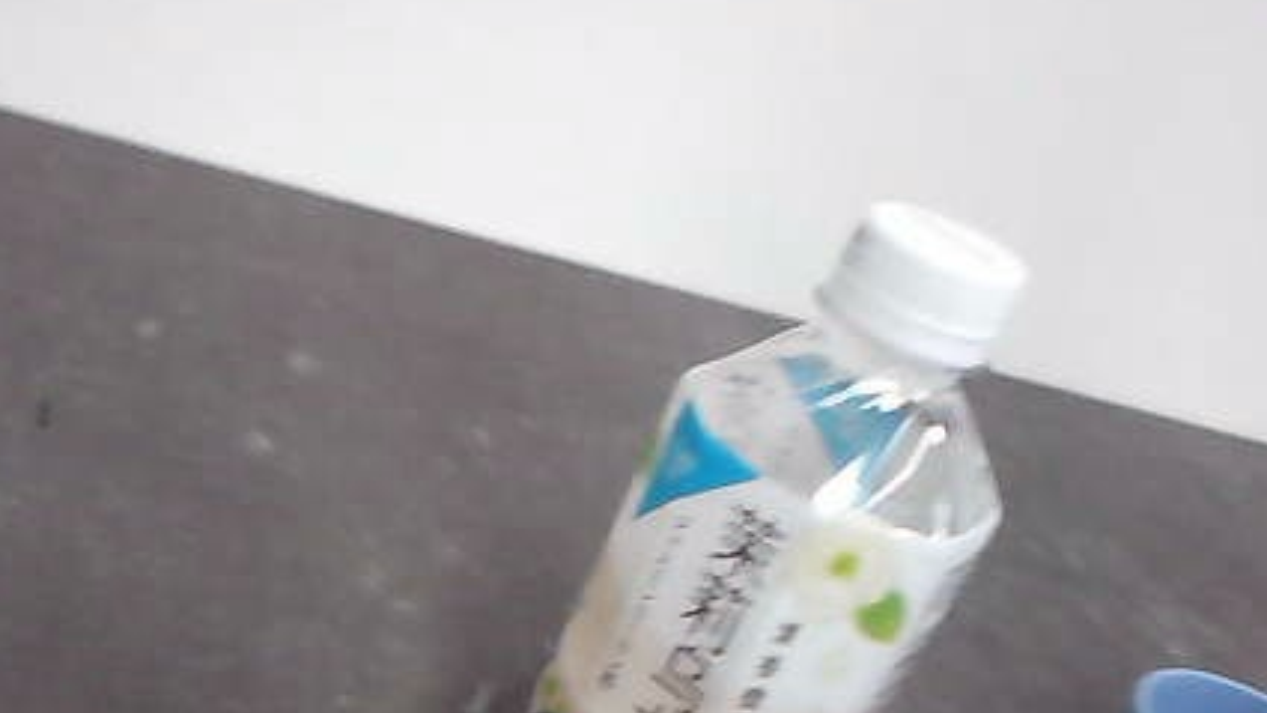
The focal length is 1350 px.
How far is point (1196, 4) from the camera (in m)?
0.731
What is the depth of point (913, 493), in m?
0.234
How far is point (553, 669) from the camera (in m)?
0.286
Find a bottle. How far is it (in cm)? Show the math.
Location: (809, 508)
Edges: (651, 451), (934, 622)
Size in pixels = √((934 - 651)² + (622 - 451)²) = 331 px
True size ≈ 6.0 cm
Distance from the camera = focal length · true size / size in pixels = 1350 · 6.0 / 331 = 24.5 cm
